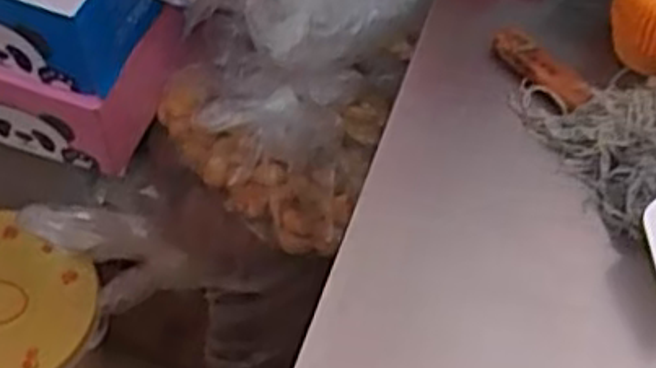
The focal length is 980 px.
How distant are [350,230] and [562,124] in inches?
6.70

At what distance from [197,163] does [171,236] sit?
0.291ft

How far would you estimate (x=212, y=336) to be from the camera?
111.3cm

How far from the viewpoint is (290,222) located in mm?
1014

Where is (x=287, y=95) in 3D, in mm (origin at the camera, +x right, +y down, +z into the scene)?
(-41, -90, 990)

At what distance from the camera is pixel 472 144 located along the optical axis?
69.1cm

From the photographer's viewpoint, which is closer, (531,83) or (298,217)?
(531,83)

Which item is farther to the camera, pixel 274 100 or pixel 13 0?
pixel 274 100

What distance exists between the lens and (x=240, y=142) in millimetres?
1026

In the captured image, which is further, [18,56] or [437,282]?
[18,56]

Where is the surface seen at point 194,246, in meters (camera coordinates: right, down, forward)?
(-0.147, 0.069, 1.070)

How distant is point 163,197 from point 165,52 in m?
0.16

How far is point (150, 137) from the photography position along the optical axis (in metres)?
1.11

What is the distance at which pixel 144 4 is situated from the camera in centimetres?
87.9

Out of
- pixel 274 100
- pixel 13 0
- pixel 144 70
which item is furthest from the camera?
pixel 144 70

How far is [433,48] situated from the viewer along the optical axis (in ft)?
2.47

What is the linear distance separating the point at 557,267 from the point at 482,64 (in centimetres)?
17.0

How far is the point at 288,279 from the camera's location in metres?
1.01

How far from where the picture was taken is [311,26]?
914 mm

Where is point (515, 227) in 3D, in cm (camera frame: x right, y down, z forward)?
(12.7, 2.9, 66.7)

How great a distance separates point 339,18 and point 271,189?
20.9 cm

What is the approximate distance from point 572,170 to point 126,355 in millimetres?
823

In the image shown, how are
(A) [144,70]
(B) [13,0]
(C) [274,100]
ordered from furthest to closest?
(A) [144,70] > (C) [274,100] > (B) [13,0]
